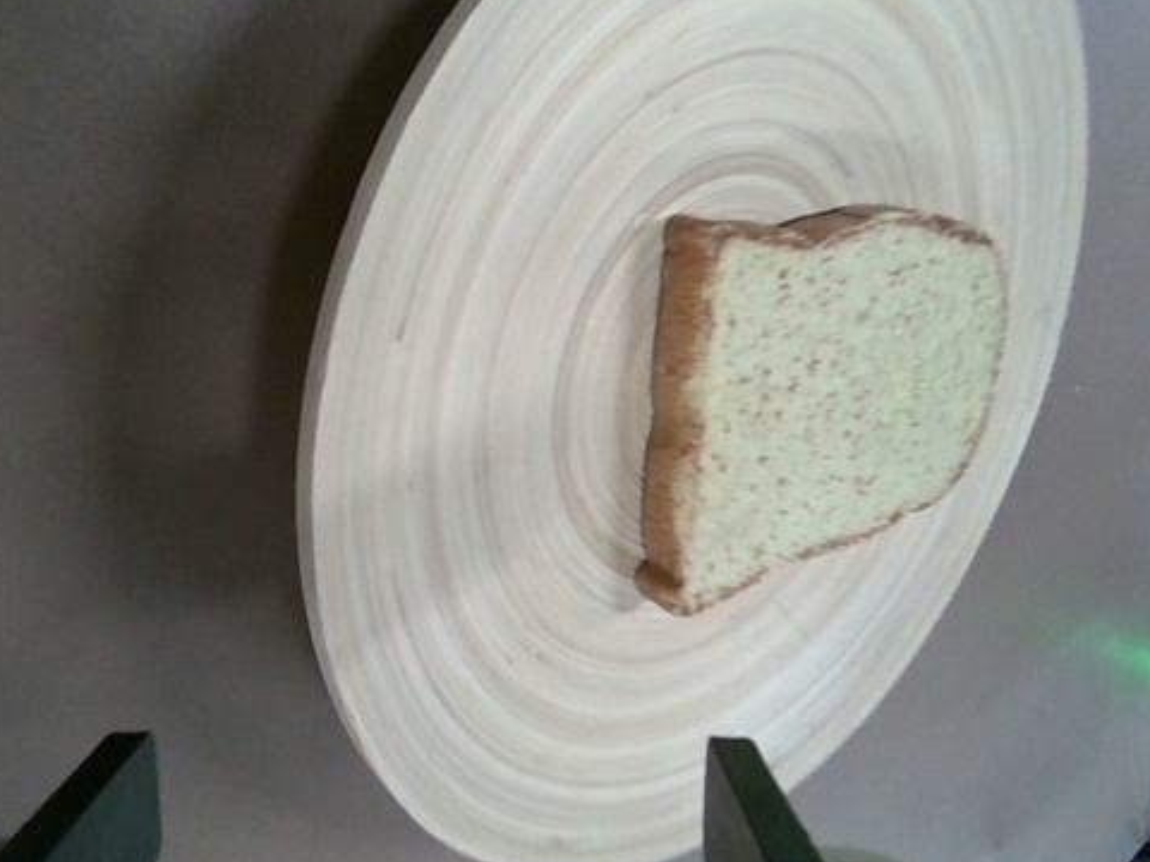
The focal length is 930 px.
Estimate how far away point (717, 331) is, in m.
0.255
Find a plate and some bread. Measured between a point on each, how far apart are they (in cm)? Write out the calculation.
Plate: at (755, 37), depth ≈ 23.9 cm
Bread: at (830, 345), depth ≈ 28.1 cm
Difference in the image plane ≈ 8.3 cm
Depth difference = 28.1 - 23.9 = 4.2 cm
Straight-line distance = sqrt(difference in the image plane^2 + depth difference^2) = sqrt(8.3^2 + 4.2^2) = 9.3 cm
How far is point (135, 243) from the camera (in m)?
0.181
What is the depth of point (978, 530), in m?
0.368
